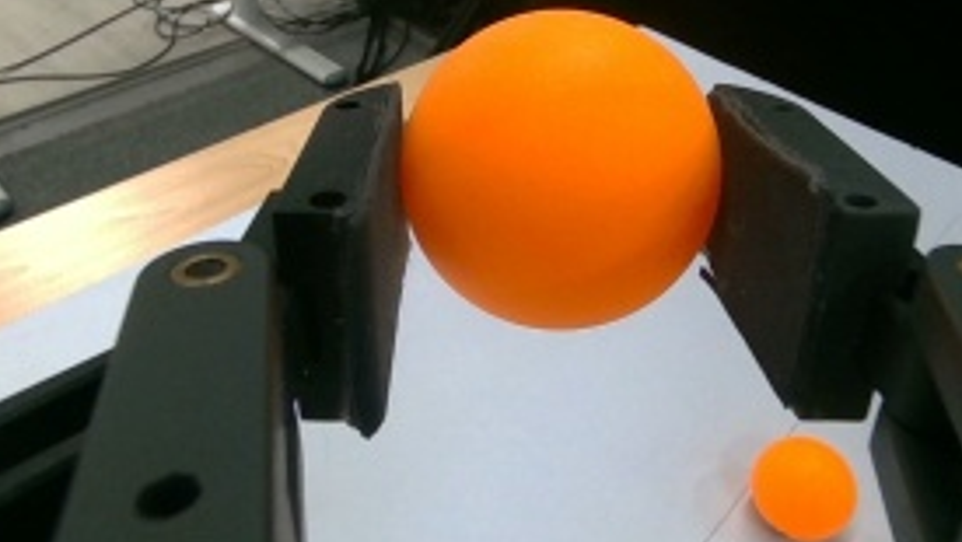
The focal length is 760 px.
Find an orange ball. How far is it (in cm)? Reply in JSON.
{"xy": [802, 484], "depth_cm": 29.3}
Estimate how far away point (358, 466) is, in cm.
32.1
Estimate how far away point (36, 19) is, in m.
2.049
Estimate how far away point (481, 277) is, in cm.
10.4
